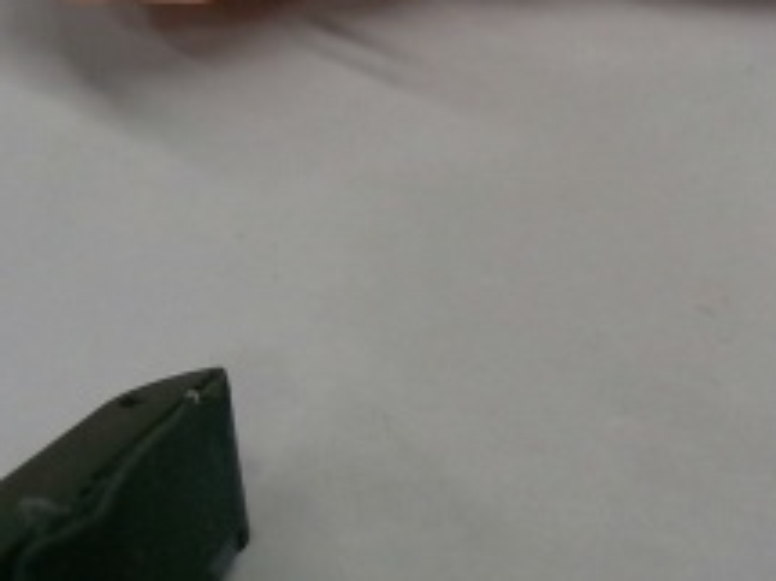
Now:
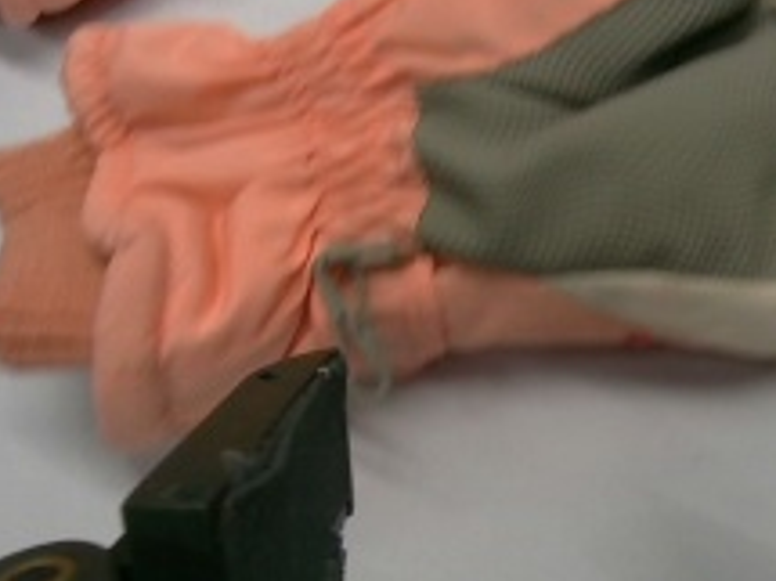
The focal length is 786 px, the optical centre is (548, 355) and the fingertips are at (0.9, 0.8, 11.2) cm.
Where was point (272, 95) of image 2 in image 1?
out of view
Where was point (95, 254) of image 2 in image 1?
out of view
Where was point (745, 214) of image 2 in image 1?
out of view
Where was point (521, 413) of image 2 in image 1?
[550, 28]
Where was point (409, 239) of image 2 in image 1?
out of view
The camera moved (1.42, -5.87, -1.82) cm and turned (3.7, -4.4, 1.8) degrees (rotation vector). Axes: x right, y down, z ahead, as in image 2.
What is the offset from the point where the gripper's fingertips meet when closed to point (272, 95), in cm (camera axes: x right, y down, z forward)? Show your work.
In image 1: out of view, so can't triangulate
Depth by eye ≈ 15.5 cm
Right of the camera = (x − centre x) × depth / focal length = (272 − 548) × 15.5 / 786 = -5.4 cm
Down from the camera = (y − centre y) × depth / focal length = (95 − 355) × 15.5 / 786 = -5.1 cm
Offset = (right, down, depth) − fingertips = (-5.4, -5.1, 15.5) − (0.9, 0.8, 11.2) = (-6.3, -5.9, 4.3) cm
Between the fingers? no
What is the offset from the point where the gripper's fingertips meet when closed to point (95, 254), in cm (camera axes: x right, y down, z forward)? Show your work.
In image 1: out of view, so can't triangulate
Depth by eye ≈ 15.1 cm
Right of the camera = (x − centre x) × depth / focal length = (95 − 548) × 15.1 / 786 = -8.7 cm
Down from the camera = (y − centre y) × depth / focal length = (254 − 355) × 15.1 / 786 = -1.9 cm
Offset = (right, down, depth) − fingertips = (-8.7, -1.9, 15.1) − (0.9, 0.8, 11.2) = (-9.6, -2.7, 3.9) cm
Between the fingers? no
